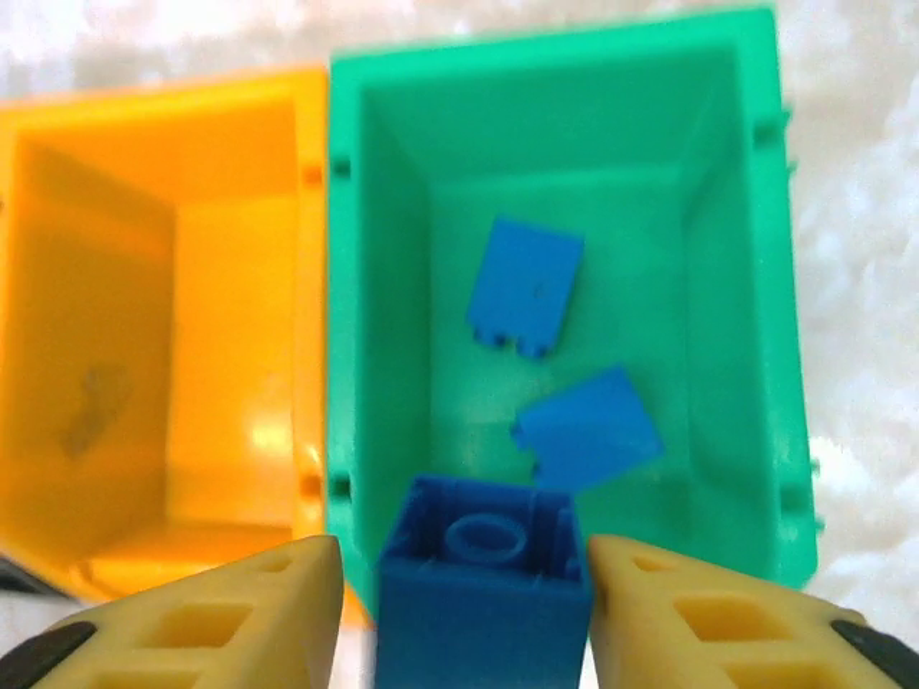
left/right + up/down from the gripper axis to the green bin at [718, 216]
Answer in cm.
7.5 cm right, 3.7 cm up
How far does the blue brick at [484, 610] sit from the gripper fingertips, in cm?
approx. 1.1 cm
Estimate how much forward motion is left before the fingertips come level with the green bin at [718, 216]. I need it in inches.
approx. 3.8 in
